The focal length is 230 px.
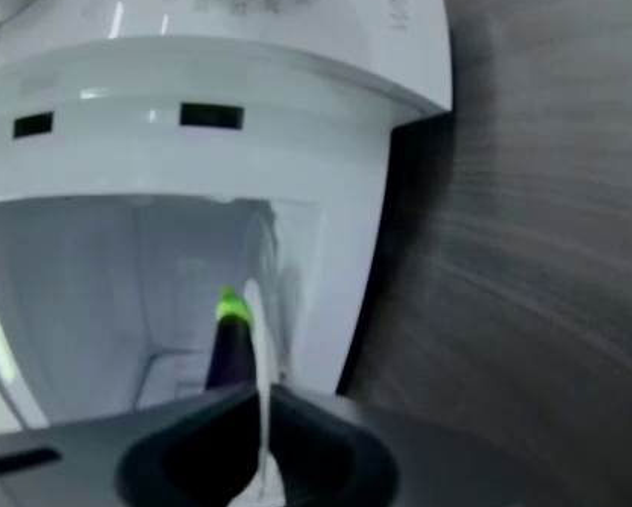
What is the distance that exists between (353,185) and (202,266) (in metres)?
0.29

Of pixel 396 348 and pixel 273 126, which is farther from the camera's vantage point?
pixel 396 348

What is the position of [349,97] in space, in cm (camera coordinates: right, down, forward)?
(1.4, -5.8, 7.9)

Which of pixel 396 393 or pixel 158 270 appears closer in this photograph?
pixel 396 393

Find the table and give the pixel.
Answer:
[563, 242]

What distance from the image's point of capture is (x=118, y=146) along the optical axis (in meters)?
0.06

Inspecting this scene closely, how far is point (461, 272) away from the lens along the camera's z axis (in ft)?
0.29

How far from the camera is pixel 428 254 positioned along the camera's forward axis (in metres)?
0.11

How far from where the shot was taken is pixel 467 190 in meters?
0.09

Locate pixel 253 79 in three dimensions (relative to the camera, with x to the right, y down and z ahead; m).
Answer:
(-0.018, -0.059, 0.066)

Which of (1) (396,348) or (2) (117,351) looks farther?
(2) (117,351)

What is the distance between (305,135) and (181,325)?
36.4 cm

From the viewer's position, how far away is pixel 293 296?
0.446 feet

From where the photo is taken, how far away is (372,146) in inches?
4.09

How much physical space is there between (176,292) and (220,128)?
1.033ft

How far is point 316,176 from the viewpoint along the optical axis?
0.10 meters

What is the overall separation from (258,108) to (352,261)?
0.08 meters

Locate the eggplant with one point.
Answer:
(229, 346)

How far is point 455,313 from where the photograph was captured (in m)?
0.09

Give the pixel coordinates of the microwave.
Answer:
(276, 58)
